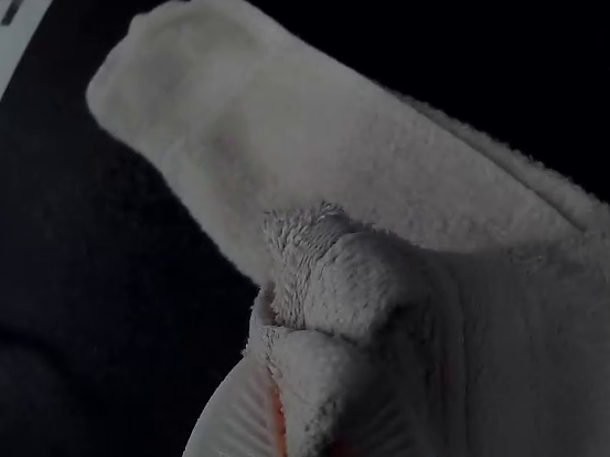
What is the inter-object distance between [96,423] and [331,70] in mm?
220

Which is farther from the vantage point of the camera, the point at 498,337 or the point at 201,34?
the point at 201,34

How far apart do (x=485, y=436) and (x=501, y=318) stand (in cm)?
3.1

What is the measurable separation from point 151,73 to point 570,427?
26.0 cm

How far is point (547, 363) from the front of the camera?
146mm

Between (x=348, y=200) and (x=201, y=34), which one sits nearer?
(x=348, y=200)

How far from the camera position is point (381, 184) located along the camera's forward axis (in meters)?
0.20

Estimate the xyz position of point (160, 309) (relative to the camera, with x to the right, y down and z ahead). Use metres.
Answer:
(-0.071, 0.039, 0.290)

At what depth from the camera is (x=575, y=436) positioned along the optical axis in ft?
0.46

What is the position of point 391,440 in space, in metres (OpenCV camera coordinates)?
(0.017, 0.043, 0.116)

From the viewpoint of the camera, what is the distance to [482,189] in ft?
0.60

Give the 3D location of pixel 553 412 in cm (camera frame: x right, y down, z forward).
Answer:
(6.6, 4.8, 14.3)

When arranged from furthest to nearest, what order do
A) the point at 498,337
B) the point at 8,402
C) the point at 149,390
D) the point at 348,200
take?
the point at 8,402, the point at 149,390, the point at 348,200, the point at 498,337

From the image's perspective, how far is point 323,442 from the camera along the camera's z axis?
111 mm

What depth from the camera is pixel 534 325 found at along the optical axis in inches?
5.91

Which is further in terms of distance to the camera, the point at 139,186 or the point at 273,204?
the point at 139,186

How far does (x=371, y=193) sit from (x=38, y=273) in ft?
0.86

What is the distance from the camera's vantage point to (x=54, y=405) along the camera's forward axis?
0.33 meters

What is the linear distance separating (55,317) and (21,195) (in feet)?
0.38

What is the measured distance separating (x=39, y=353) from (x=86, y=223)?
0.09 m

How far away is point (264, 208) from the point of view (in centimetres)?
22.2

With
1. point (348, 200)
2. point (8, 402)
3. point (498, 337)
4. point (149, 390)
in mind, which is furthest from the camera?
point (8, 402)

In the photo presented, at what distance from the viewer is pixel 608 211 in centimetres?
17.4
